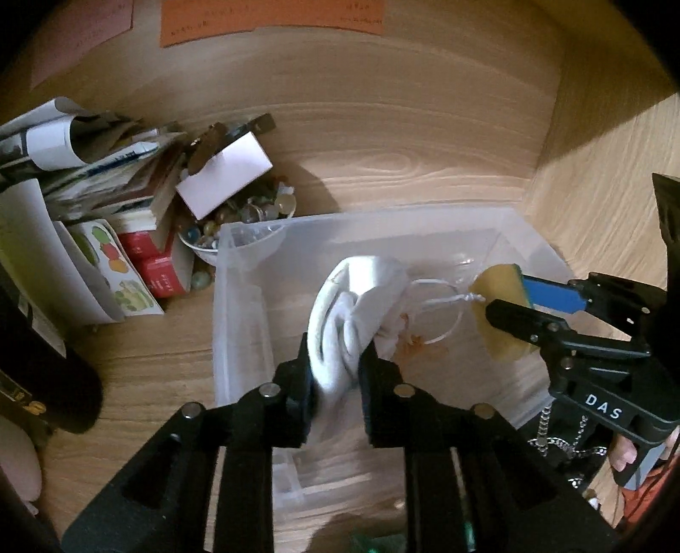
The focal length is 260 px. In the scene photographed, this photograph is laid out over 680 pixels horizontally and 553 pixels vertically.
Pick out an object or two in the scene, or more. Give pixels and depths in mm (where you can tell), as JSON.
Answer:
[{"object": "white drawstring cloth pouch", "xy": [355, 310], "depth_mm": 108}, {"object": "clear plastic bin", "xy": [238, 306]}]

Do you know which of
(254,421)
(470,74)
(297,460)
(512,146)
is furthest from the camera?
(512,146)

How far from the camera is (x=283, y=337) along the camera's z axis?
0.189 meters

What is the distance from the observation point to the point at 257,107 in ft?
0.645

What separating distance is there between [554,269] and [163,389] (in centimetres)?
32.9

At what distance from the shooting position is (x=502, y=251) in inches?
9.05

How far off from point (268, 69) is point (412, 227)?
190 millimetres

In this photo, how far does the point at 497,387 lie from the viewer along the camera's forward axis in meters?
0.165

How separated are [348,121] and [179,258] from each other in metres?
0.204

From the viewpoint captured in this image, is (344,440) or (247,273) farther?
(247,273)

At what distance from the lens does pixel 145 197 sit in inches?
4.83

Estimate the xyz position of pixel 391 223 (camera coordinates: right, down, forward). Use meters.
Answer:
(0.038, -0.039, 0.188)

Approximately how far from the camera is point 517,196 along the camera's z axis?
0.368m

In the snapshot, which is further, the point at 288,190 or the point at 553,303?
the point at 288,190

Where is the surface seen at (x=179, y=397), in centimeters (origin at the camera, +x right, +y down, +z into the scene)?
(-11.5, 8.7, 14.7)

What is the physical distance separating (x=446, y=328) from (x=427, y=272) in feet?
0.196

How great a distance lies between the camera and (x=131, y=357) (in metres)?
0.159

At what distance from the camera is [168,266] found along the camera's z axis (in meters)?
0.168
